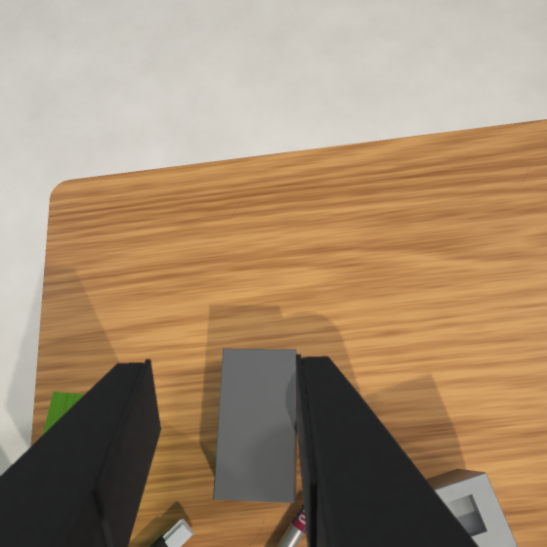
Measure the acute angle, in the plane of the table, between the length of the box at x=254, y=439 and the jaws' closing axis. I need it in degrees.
86
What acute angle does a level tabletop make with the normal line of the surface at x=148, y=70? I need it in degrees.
90
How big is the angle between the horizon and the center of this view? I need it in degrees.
70
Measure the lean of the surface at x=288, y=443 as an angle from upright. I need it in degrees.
89
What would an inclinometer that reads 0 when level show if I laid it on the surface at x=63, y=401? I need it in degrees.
0
